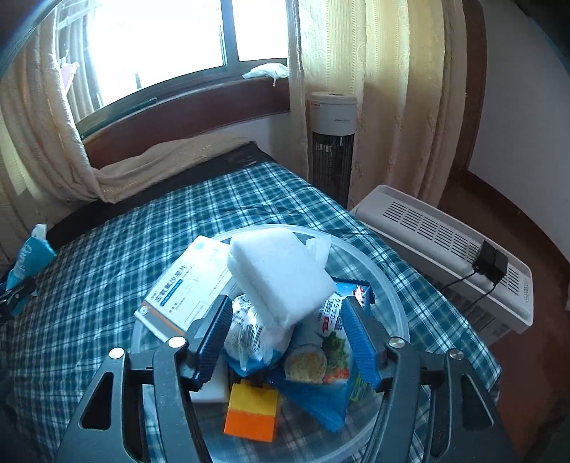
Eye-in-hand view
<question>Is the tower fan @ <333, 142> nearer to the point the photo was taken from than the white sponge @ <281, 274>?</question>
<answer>nope</answer>
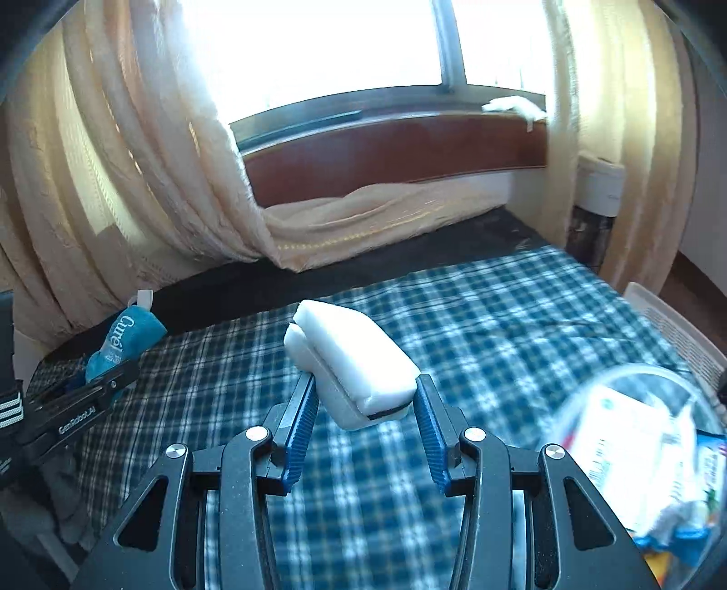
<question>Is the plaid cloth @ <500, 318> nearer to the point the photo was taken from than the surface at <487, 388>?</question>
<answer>nope</answer>
